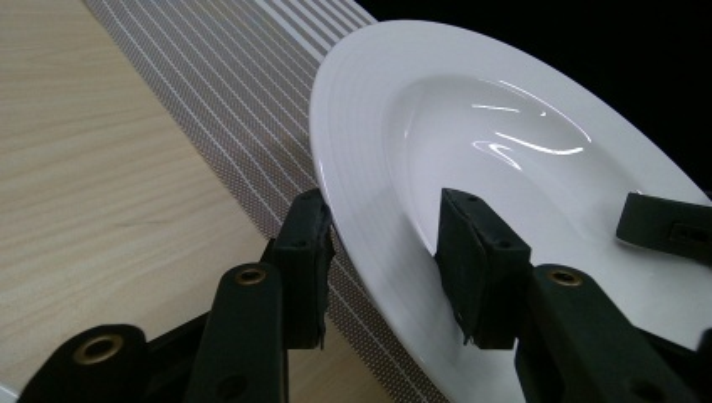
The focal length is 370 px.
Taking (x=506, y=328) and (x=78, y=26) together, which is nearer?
(x=506, y=328)

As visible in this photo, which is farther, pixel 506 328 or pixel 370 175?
pixel 370 175

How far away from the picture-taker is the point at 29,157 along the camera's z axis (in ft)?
0.581

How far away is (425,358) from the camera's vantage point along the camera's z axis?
83 mm

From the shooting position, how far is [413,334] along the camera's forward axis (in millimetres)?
85

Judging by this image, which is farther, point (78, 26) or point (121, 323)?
point (78, 26)

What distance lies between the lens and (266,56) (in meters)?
0.311

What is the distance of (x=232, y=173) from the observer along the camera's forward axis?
0.709ft

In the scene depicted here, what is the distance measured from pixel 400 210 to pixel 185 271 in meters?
0.116

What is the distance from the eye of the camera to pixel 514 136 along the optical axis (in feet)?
0.658

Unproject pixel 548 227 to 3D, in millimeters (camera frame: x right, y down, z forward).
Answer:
(98, 13, 185)

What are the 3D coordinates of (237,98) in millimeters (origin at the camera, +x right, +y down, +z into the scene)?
(-85, -75, 262)

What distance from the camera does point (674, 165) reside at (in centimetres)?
19.9

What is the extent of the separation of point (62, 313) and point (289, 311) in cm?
12.2

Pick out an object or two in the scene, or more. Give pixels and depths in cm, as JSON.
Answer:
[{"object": "plate", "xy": [469, 126], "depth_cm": 19.4}]

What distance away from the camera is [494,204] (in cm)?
18.1

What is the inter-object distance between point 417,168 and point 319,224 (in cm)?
9.9

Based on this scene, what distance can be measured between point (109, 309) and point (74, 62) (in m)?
0.170
